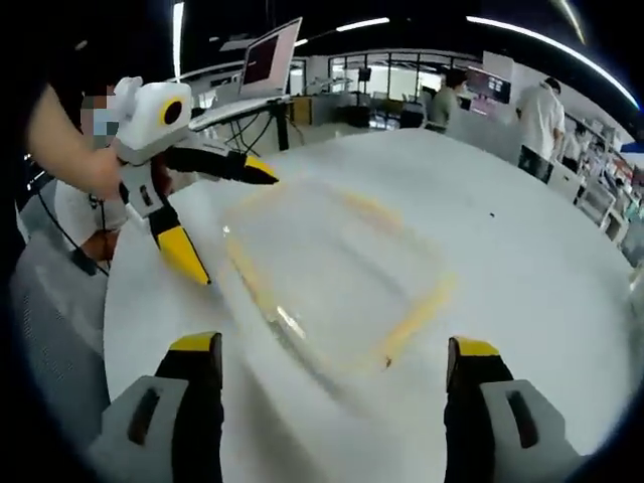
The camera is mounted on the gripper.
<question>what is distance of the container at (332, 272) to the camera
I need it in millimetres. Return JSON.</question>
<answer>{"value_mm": 217}</answer>
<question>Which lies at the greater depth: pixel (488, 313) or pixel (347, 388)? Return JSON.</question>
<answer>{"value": "pixel (488, 313)"}</answer>
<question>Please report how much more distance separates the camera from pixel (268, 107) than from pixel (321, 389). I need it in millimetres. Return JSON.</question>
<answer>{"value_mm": 312}</answer>
